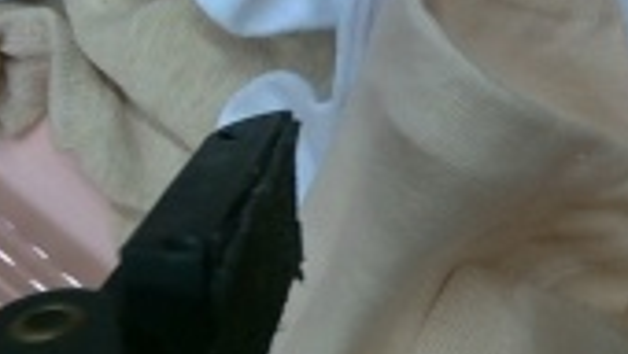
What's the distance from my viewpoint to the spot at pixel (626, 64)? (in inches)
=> 6.6
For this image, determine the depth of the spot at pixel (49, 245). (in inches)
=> 8.3
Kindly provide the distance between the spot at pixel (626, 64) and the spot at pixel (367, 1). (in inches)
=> 2.3
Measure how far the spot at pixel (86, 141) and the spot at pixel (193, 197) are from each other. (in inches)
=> 4.6
